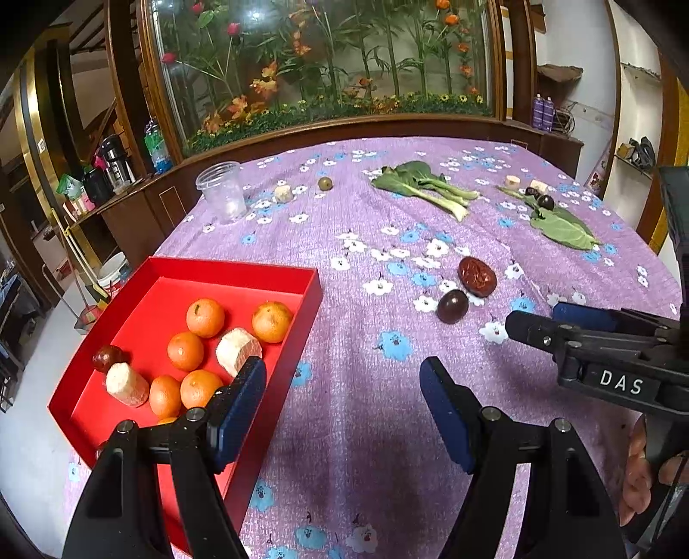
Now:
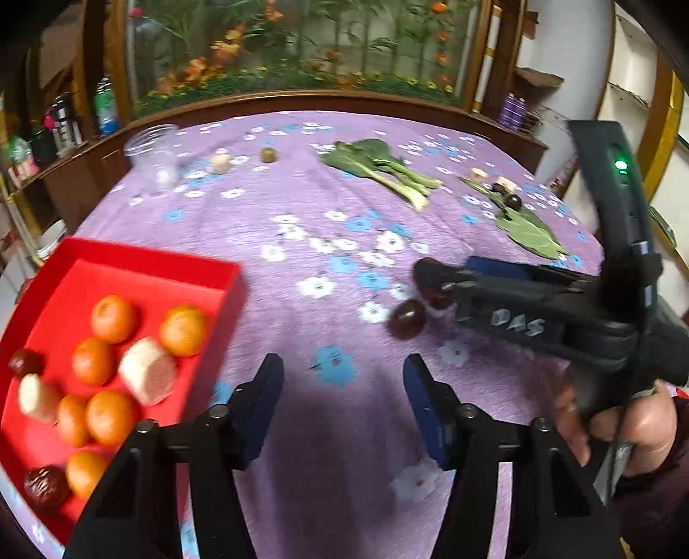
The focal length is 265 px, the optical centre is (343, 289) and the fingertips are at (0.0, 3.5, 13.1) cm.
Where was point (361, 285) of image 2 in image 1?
[414, 283]
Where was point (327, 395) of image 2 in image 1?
[389, 368]
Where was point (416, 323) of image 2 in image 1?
[460, 310]
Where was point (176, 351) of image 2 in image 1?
[264, 338]
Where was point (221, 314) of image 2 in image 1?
[299, 311]
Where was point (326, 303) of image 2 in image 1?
[387, 299]
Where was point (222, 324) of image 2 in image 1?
[300, 319]
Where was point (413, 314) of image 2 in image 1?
[457, 301]
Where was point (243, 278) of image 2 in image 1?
[319, 282]
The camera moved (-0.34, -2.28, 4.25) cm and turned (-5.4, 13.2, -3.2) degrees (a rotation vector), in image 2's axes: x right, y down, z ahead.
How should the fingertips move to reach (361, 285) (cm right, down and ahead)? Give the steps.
Same point in image 1: (414, 283)
Lens distortion: small
Corrected for the turn = (414, 283) rotated by (5.4, -13.2, 3.2) degrees = (352, 261)
Disparity in y = 261 − 285 = -24 px
Pixels from centre = 261 − 289 = -28 px
Depth = (focal length × move down − pixels from centre × move ahead) ÷ disparity = (265 × (-2.28) − (-28) × 4.25) ÷ (-24) = (-604.2 − (-119)) ÷ (-24) = -485.2 ÷ (-24) = 20.2 cm
Right of the camera = (x − centre x) × depth ÷ focal length = (361 − 343) × 20.2 ÷ 265 = 1.4 cm
Down from the camera = (y − centre y) × depth ÷ focal length = (285 − 289) × 20.2 ÷ 265 = -0.3 cm
Offset = (right, down, depth) − fingertips = (1.4, -0.3, 20.2) − (0.0, 3.5, 13.1) = (1.4, -3.8, 7.1) cm
Between the fingers? no
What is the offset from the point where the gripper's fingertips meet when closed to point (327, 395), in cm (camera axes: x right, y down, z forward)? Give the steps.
Same point in image 1: (389, 368)
Lens distortion: small
Corrected for the turn = (389, 368) rotated by (5.4, -13.2, 3.2) degrees = (323, 341)
Disparity in y = 341 − 395 = -54 px
Pixels from centre = 341 − 289 = 52 px
Depth = (focal length × move down − pixels from centre × move ahead) ÷ disparity = (265 × (-2.28) − 52 × 4.25) ÷ (-54) = (-604.2 − 221) ÷ (-54) = -825.2 ÷ (-54) = 15.3 cm
Right of the camera ≈ -1.0 cm
Down from the camera ≈ 6.5 cm
Offset = (right, down, depth) − fingertips = (-1.0, 6.5, 15.3) − (0.0, 3.5, 13.1) = (-1.0, 3.0, 2.2) cm
Between the fingers? no
